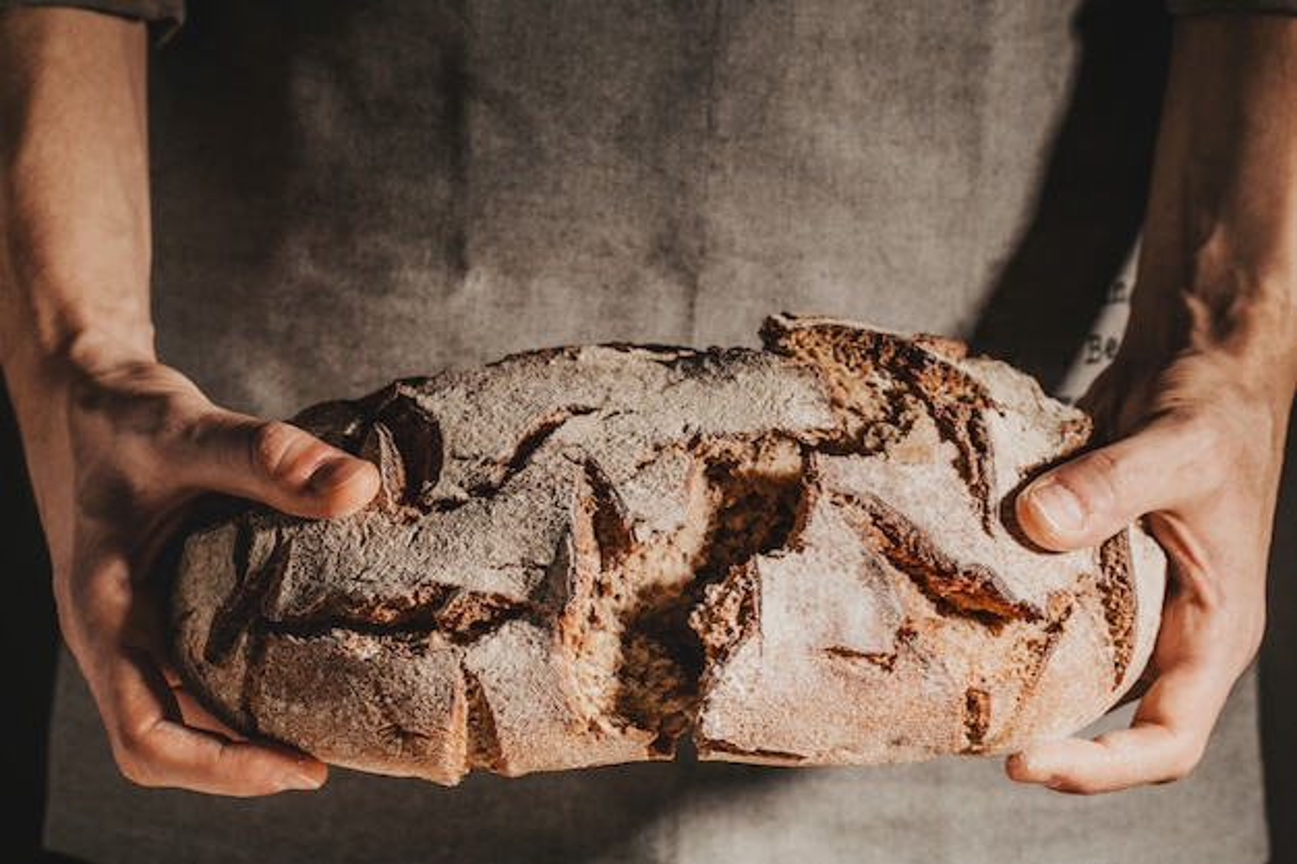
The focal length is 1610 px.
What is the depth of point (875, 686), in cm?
51.0
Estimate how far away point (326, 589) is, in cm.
52.4
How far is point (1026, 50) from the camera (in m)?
0.712
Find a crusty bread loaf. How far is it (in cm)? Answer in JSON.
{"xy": [670, 564], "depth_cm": 53.0}
